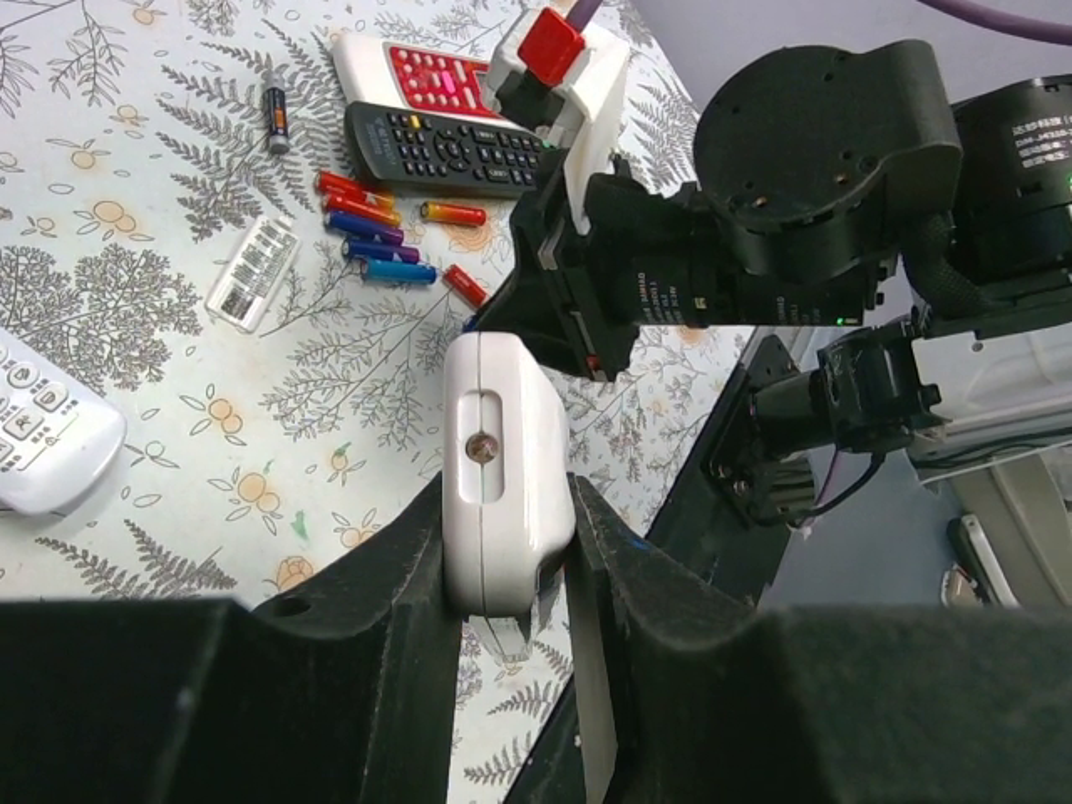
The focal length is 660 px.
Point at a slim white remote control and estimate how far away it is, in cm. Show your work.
Position in the image: (499, 478)
Endpoints: (508, 334), (508, 615)
Size in pixels = 615 - 334 = 281 px
Actual size ≈ 4.5 cm
Distance = focal length * actual size / size in pixels = 660 * 4.5 / 281 = 10.6 cm
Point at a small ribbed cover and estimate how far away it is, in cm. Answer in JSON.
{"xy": [255, 277], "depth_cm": 30.6}
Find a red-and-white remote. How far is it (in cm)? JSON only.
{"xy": [427, 76], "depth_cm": 39.7}
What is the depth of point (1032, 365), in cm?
39.8
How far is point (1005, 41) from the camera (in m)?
0.550
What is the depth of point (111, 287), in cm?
26.9
